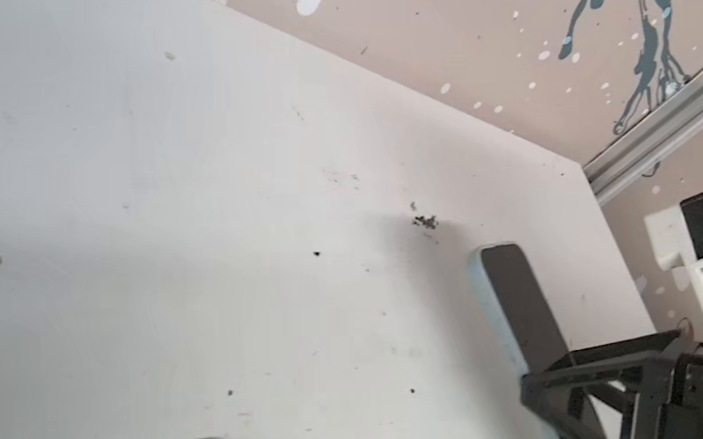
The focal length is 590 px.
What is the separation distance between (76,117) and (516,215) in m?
0.36

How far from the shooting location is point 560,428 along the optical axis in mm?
299

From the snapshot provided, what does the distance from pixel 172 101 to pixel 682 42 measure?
529 millimetres

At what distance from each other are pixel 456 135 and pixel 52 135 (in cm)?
33.8

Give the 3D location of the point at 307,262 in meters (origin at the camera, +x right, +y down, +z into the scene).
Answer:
(-0.023, 0.025, 0.358)

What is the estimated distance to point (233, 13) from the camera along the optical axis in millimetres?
448

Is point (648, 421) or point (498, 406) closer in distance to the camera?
point (648, 421)

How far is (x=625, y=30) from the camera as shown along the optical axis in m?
0.58

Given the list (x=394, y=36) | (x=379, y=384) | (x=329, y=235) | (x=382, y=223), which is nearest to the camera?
(x=379, y=384)

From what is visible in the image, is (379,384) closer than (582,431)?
No

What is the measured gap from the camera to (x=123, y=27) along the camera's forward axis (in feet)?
1.24

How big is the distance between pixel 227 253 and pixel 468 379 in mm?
171

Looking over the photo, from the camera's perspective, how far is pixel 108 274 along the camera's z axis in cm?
28.5

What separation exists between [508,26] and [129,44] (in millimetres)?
327

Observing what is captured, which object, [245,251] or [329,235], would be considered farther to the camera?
[329,235]

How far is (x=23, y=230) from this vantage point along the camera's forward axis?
275 millimetres

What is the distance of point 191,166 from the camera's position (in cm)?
34.9

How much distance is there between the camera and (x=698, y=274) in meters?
0.28

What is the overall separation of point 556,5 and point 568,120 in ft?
0.53

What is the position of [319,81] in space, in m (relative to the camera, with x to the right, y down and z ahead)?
(-0.018, -0.092, 0.469)

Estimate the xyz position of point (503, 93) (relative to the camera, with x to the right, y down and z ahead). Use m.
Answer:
(0.160, -0.118, 0.615)

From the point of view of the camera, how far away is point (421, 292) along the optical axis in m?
0.40

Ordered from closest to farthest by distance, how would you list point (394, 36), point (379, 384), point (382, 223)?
1. point (379, 384)
2. point (382, 223)
3. point (394, 36)
